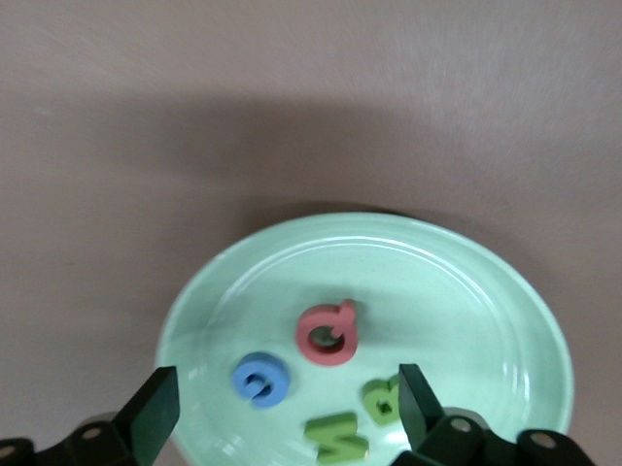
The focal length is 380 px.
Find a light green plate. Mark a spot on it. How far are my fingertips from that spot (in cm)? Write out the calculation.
Where the fingertips would meet: at (288, 371), depth ≈ 16.4 cm
Light green plate: at (445, 308), depth ≈ 18.6 cm
Forward = object depth − fingertip depth = 18.6 − 16.4 = 2.2 cm
Right of the fingertips ≈ 7.6 cm
Down from the fingertips ≈ -2.3 cm
Distance = √(forward² + right² + down²) = √(2.2² + 7.6² + (-2.3)²) = 8.2 cm
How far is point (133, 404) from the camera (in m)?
0.12
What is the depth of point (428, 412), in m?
0.11
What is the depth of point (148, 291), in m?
0.20
